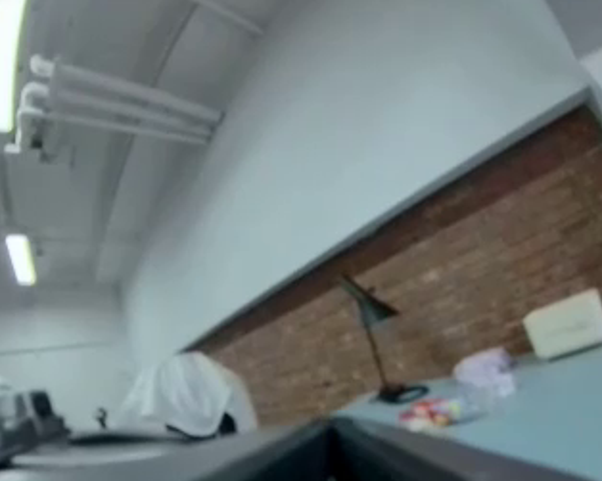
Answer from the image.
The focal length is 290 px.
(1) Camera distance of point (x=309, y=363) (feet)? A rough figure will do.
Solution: 5
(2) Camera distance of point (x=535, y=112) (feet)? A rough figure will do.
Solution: 2
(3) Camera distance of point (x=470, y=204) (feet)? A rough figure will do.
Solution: 3
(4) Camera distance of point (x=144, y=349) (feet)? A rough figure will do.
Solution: 11
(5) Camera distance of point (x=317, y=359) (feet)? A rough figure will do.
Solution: 5
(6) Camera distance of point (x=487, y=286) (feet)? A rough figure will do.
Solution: 3
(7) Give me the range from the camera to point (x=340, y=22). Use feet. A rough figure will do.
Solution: 4
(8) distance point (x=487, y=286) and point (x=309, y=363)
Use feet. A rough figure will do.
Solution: 3
